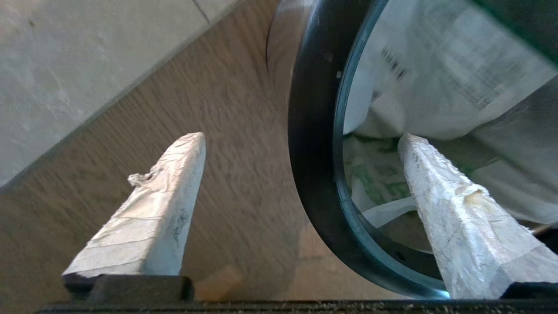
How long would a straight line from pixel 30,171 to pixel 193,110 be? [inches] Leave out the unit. 12
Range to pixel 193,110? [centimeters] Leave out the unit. 46
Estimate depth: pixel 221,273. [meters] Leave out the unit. 0.59
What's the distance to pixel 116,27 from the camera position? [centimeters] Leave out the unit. 41
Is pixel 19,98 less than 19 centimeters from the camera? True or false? False.
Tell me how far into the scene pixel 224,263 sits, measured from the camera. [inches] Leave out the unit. 23
